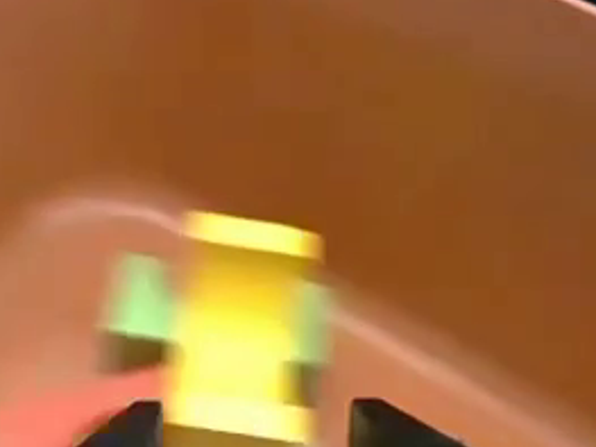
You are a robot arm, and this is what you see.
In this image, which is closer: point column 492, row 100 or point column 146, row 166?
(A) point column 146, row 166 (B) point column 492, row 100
B

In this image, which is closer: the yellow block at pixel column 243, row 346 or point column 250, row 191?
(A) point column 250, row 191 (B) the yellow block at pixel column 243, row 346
B

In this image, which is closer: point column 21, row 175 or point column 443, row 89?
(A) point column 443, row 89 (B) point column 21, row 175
A

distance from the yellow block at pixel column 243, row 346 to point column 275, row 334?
10 mm

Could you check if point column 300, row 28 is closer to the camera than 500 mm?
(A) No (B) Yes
B

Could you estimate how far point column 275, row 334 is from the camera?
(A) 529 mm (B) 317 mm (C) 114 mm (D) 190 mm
D

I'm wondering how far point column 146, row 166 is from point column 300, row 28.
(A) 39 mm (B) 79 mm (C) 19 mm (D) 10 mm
B

